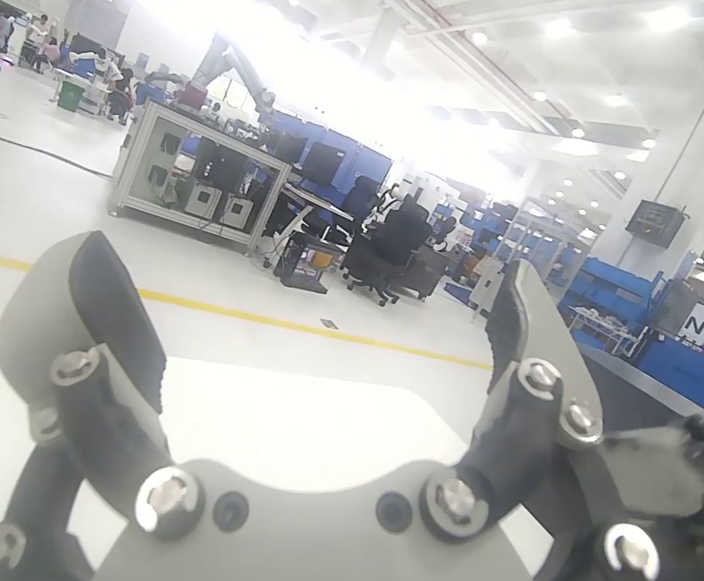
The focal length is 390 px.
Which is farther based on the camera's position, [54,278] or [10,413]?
[10,413]

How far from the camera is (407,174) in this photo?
26.074 feet

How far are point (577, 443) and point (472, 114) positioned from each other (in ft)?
30.548

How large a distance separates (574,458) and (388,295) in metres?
4.648

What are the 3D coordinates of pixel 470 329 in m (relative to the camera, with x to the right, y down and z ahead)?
(1.696, 0.554, 5.775)

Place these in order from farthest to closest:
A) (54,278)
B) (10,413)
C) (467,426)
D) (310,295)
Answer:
(310,295), (467,426), (10,413), (54,278)

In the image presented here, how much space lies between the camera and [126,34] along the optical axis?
631.5 cm

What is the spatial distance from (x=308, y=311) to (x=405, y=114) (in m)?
6.560

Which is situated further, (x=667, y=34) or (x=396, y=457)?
(x=667, y=34)

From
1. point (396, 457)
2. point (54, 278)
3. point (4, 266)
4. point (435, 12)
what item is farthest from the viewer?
point (435, 12)

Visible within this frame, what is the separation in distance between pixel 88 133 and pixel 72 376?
6477 mm

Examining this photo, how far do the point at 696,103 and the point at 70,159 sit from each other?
27.418ft

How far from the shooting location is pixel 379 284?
4.512 metres

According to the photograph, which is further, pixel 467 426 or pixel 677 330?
pixel 677 330

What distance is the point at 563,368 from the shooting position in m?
0.115

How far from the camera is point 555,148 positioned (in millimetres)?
7869

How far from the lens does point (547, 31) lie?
6.101 metres

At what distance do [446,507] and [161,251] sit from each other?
3.133 m

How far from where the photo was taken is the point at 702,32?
4.904 meters

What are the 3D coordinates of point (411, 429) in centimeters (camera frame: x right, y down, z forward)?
(11.3, 26.8, 78.9)

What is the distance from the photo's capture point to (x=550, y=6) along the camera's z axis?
18.218 feet

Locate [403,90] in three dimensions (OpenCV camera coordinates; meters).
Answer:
(1.187, -4.480, 8.296)

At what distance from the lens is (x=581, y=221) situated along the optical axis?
26.536 feet
